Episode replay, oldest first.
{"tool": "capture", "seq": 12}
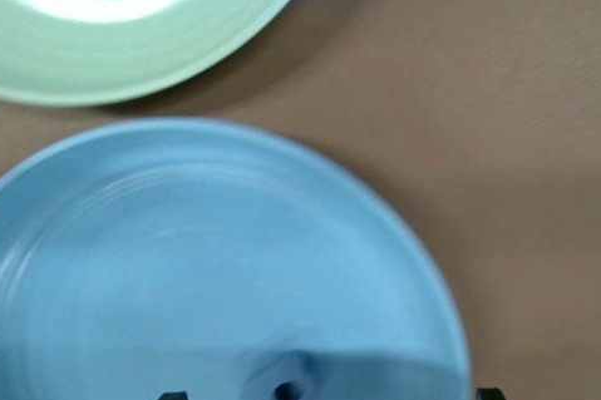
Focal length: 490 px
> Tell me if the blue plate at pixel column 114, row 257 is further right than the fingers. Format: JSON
{"estimate": false}
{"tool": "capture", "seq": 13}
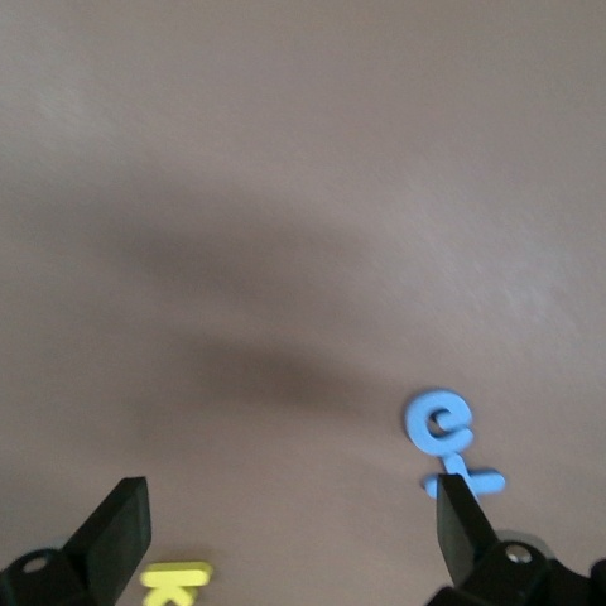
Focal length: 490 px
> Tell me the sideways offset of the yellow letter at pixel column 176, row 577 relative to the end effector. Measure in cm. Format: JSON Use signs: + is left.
{"left_cm": 6.8}
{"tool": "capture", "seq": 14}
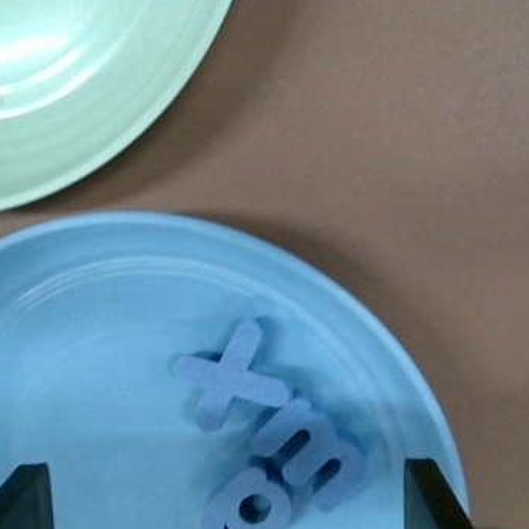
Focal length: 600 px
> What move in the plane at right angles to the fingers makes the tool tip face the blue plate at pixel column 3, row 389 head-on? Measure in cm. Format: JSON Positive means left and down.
{"left_cm": 8.0, "down_cm": -0.8}
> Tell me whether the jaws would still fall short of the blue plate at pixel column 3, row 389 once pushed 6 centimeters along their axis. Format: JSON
{"estimate": false}
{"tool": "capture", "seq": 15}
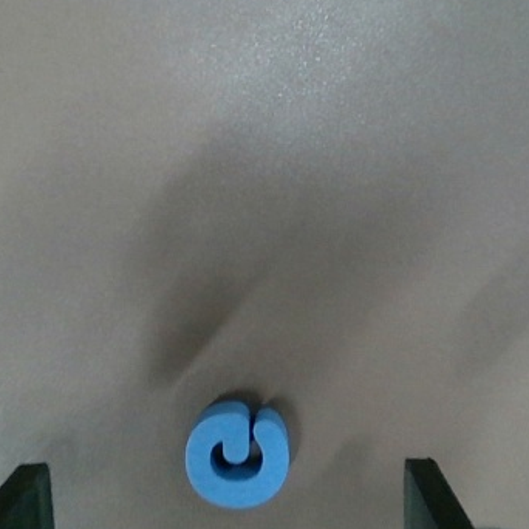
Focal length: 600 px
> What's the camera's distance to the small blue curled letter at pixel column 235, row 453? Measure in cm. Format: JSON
{"estimate_cm": 18.1}
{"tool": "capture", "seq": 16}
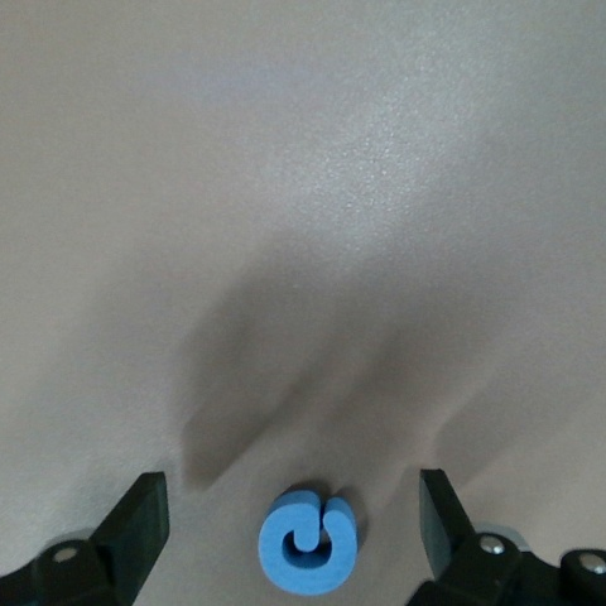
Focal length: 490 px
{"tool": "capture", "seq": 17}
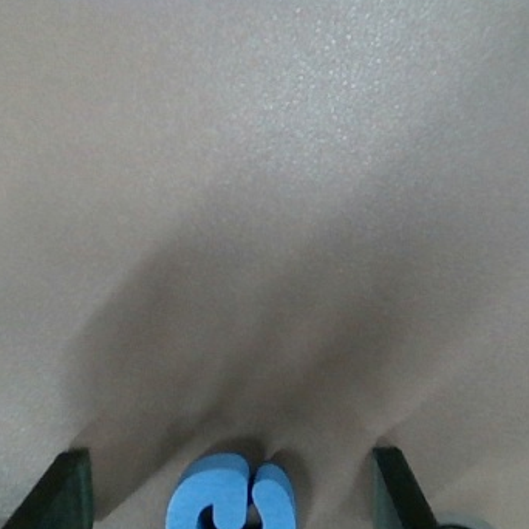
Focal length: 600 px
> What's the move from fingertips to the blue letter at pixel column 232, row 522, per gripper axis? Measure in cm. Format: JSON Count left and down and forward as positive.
{"left_cm": -0.2, "down_cm": 0.3, "forward_cm": -2.1}
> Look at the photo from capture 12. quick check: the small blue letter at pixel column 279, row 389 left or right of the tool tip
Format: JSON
{"estimate": "left"}
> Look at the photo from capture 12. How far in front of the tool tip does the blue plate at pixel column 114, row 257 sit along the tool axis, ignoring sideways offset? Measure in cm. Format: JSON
{"estimate_cm": 2.8}
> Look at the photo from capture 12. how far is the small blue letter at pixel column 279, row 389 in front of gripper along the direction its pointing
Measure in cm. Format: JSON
{"estimate_cm": 2.1}
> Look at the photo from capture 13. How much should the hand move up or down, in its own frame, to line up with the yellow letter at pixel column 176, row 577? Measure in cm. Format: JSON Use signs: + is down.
{"down_cm": 9.5}
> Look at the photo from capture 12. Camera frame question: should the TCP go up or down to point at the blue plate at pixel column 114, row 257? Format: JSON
{"estimate": "up"}
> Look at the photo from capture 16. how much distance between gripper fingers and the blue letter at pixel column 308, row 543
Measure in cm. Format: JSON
{"estimate_cm": 1.9}
